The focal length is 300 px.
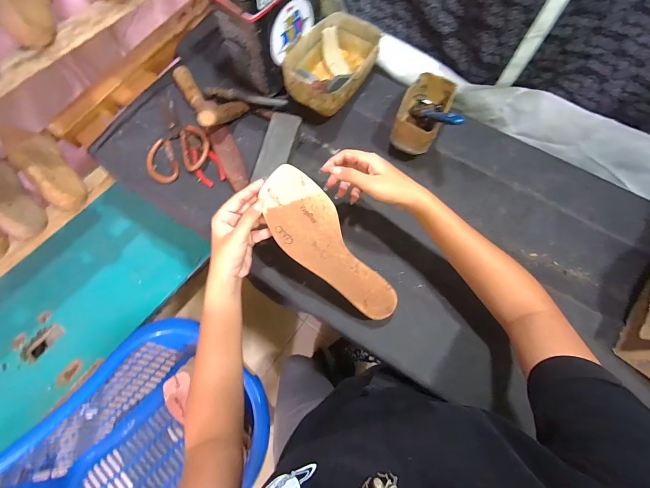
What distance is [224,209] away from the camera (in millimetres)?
384

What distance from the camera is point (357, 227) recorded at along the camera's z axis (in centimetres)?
49.5

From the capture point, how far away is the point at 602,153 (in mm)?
665

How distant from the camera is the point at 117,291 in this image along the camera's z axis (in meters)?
0.705

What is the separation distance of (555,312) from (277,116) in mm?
500

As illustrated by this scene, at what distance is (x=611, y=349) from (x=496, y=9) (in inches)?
22.85

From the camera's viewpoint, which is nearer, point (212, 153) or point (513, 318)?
point (513, 318)

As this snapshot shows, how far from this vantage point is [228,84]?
0.639 m

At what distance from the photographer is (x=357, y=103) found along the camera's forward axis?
587mm

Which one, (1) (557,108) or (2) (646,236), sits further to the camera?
(1) (557,108)

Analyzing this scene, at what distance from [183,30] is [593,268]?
35.77 inches

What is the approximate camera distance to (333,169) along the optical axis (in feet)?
1.264

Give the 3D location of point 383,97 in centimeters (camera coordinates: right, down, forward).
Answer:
(11.7, -29.4, 60.5)

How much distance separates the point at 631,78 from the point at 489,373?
0.602 m

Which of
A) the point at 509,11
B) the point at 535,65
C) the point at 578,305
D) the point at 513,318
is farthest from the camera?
the point at 535,65

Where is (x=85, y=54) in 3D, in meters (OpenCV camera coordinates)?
(-0.632, -0.500, 0.797)

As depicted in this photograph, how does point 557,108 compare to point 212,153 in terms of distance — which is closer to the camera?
point 212,153

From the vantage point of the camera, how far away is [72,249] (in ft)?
2.558

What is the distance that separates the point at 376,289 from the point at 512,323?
0.530ft

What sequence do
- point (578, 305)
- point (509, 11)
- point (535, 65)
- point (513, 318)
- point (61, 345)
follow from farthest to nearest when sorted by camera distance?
1. point (61, 345)
2. point (535, 65)
3. point (509, 11)
4. point (578, 305)
5. point (513, 318)

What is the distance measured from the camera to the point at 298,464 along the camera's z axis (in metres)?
0.262

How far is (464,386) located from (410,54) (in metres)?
0.705

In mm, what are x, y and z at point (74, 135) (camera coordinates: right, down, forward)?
(-464, -201, 561)
